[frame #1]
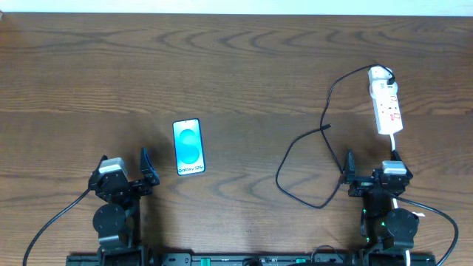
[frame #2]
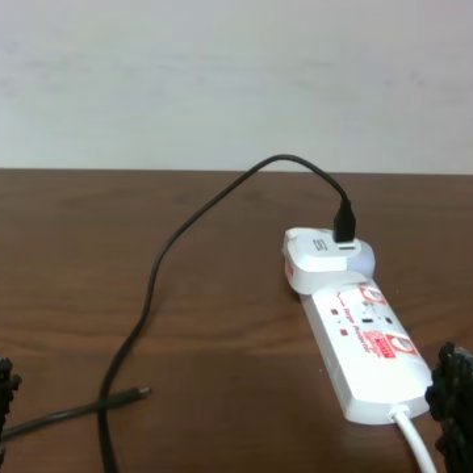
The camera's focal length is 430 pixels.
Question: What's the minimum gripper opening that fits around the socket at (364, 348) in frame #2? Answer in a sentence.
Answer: It's about 6.3 centimeters across.

